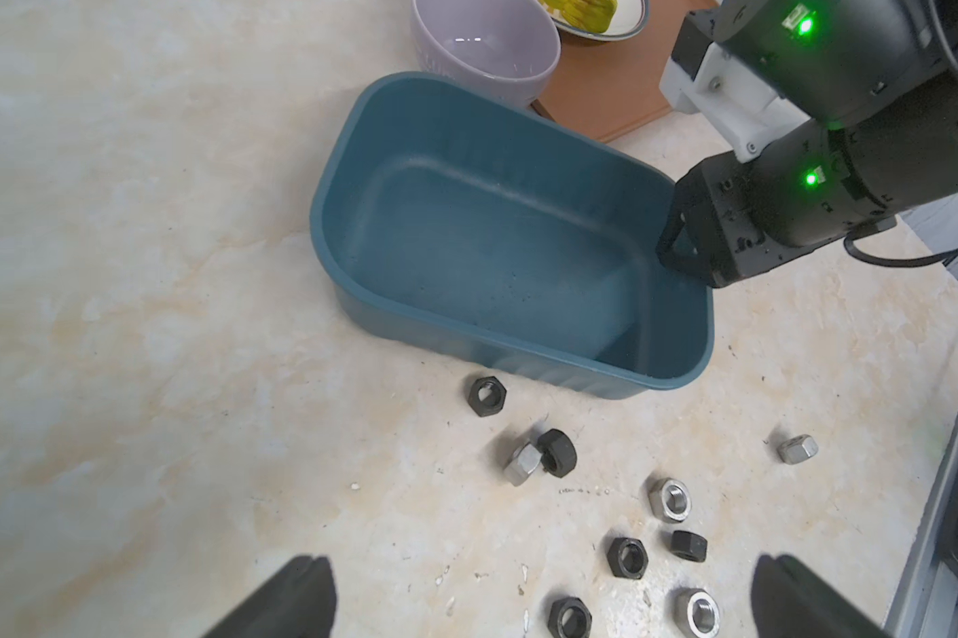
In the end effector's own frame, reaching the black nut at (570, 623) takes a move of two centimetres right, seventeen centimetres down and nine centimetres forward.
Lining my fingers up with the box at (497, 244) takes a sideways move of two centimetres left.
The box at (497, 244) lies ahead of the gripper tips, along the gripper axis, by twenty-five centimetres.
